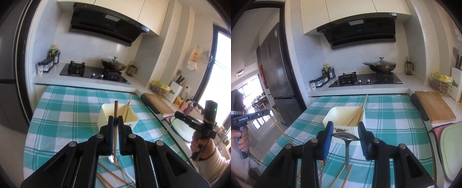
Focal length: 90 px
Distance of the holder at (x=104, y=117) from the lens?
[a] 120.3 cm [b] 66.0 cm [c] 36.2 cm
[c]

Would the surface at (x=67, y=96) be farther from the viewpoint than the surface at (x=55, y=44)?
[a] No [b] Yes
[a]

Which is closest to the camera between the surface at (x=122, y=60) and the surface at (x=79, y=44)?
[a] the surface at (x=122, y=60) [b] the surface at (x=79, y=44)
[b]

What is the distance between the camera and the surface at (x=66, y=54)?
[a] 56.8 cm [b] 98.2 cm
[b]

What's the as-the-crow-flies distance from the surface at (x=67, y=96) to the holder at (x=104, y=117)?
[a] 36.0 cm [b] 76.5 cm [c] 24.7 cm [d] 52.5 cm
[a]

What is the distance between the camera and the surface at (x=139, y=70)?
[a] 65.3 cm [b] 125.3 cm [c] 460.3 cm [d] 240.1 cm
[b]

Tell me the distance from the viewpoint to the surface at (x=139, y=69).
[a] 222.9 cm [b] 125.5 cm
[b]

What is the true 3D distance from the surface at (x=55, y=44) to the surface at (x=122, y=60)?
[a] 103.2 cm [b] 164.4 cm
[a]

